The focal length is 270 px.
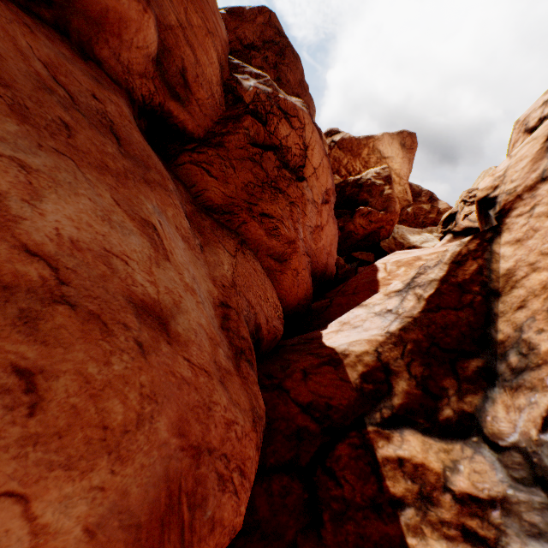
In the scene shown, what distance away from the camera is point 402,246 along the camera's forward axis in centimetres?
3981

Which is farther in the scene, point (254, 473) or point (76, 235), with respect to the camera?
point (254, 473)

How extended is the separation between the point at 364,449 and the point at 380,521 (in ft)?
4.96

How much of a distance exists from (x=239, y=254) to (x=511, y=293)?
9143mm

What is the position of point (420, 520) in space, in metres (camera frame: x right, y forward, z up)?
(3.62, 6.75, -6.06)

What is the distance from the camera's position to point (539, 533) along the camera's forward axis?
6043mm

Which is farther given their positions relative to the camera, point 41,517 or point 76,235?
point 76,235

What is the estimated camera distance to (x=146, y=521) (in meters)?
3.47

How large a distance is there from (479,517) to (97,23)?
62.2 ft

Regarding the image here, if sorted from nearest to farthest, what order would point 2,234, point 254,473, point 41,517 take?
1. point 41,517
2. point 2,234
3. point 254,473

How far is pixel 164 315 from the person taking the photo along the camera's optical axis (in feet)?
17.1

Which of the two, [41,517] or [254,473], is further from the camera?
[254,473]

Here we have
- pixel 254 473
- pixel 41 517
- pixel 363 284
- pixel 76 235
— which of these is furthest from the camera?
pixel 363 284

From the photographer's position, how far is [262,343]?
9.76m

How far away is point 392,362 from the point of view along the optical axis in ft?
29.6

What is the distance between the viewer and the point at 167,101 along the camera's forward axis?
1259cm

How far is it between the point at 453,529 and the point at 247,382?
6070 millimetres

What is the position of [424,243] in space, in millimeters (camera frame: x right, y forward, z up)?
(21338, 38906, 4316)

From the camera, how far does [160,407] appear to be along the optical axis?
160 inches

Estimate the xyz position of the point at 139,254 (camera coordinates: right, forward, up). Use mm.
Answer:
(-2671, 5461, 384)

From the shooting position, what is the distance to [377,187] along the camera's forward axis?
37.1 metres

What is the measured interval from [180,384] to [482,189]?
13397 millimetres

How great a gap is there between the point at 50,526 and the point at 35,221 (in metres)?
3.81
